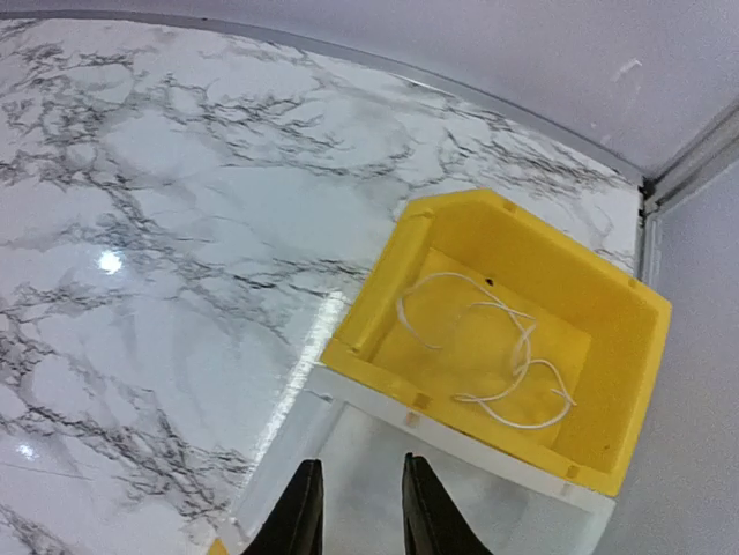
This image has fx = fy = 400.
[request] Estimate the distance that separates the surface at (125, 402) and the surface at (500, 116).
[reply] 15.0 inches
[request] Estimate the distance that separates the surface at (310, 28) and the surface at (258, 293).
[reply] 10.8 inches
[request] Estimate the distance that separates the surface at (165, 494) and the surface at (87, 445).
[reply] 2.8 inches
[request] Is the surface at (125, 402) or the surface at (310, 28) the nearer one?
[reply] the surface at (125, 402)
[request] How far from the camera would you say the surface at (500, 116) is?
[reply] 12.7 inches
[request] Estimate the camera's range to the surface at (258, 293).
[reply] 10.4 inches
